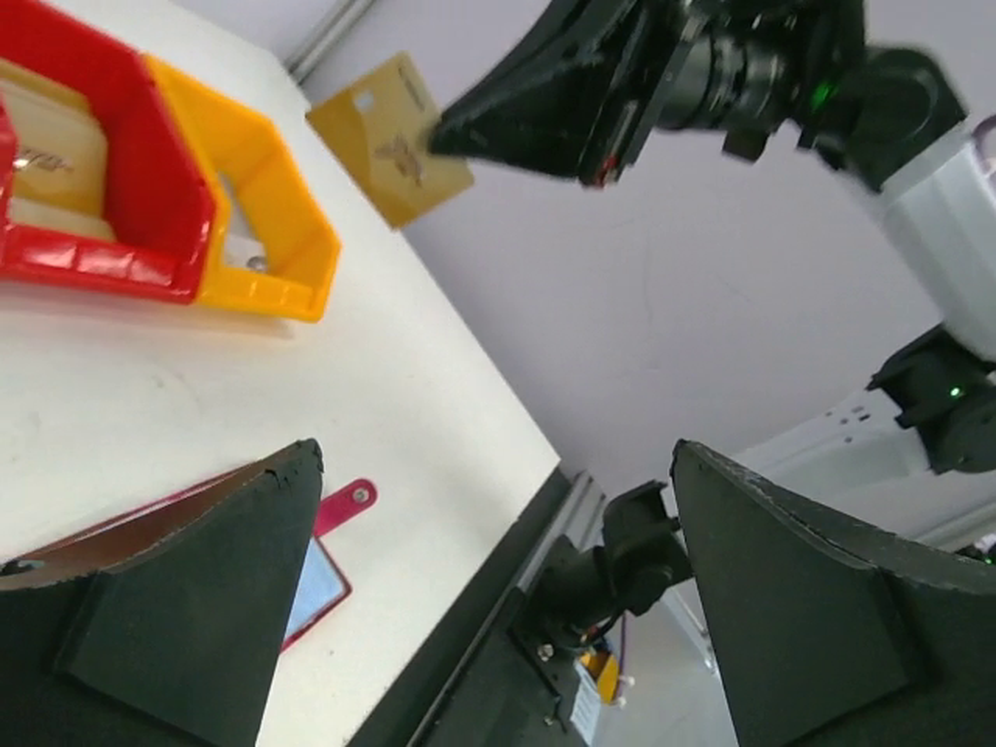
The gold credit card lies at roughly 0.287 m from the camera.
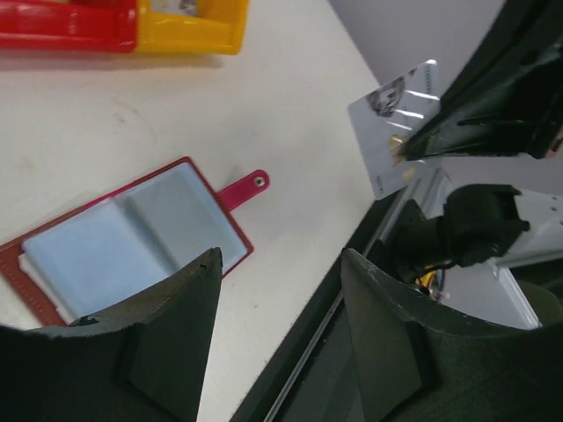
The credit card near <393, 127> lies at roughly 0.208 m from the camera.
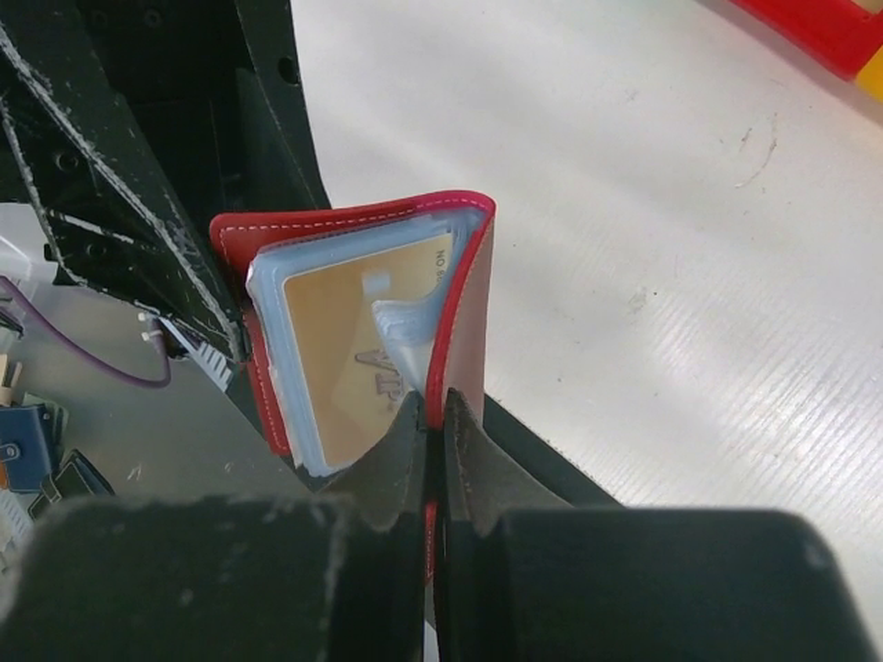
The tan card near <352, 359> lies at roughly 0.157 m from the camera.
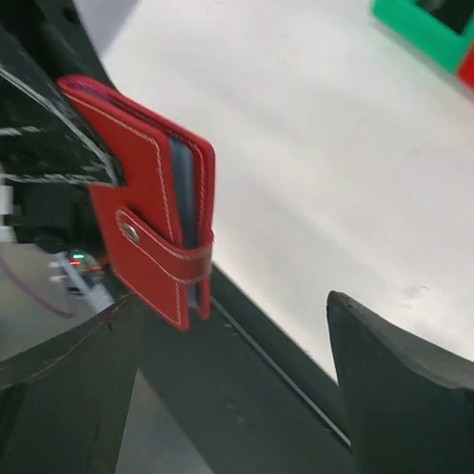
The card holder near <158, 211> lies at roughly 0.160 m from the camera.
